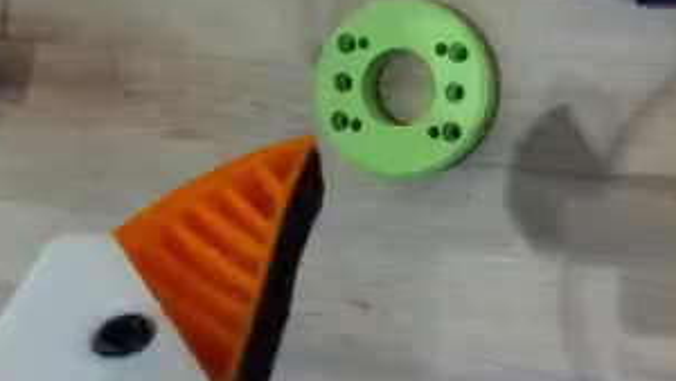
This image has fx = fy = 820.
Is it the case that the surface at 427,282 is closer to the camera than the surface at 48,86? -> Yes.
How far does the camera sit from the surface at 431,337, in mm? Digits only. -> 426
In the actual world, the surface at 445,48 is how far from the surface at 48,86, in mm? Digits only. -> 241
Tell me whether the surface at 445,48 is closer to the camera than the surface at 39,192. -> Yes.
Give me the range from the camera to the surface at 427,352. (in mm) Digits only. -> 428
